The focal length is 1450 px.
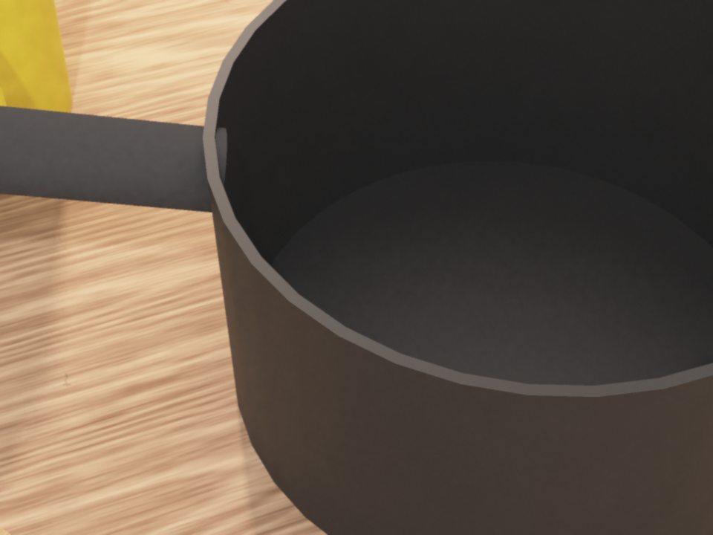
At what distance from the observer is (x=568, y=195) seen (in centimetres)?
47.8

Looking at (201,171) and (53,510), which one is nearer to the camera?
(201,171)

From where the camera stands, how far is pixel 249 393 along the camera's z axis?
0.393m

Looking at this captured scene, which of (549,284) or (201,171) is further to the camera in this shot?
(549,284)

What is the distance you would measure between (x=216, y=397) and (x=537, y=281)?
106 mm

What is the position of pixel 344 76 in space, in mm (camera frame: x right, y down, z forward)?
(-4, -58, 440)

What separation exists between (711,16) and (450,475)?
0.163 m

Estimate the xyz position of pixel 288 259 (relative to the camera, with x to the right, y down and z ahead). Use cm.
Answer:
(-2.1, -0.2, 45.9)

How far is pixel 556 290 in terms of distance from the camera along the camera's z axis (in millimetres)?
451

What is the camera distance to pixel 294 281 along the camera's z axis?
1.485 feet

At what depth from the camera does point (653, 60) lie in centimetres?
44.0

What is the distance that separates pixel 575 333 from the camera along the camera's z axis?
1.444ft

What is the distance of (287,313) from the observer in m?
0.334

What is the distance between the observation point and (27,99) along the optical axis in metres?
0.473

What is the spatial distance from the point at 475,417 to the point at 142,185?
0.338 ft

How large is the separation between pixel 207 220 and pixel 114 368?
65mm

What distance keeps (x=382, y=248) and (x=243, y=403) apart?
3.17 inches

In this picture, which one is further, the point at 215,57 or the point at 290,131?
the point at 215,57

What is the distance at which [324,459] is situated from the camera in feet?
1.210

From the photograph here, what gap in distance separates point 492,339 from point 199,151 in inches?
4.80

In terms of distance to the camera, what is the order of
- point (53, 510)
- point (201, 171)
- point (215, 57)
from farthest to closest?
point (215, 57), point (53, 510), point (201, 171)

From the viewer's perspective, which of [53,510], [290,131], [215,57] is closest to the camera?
[53,510]

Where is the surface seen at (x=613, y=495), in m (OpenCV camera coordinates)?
(0.061, 0.054, 0.347)
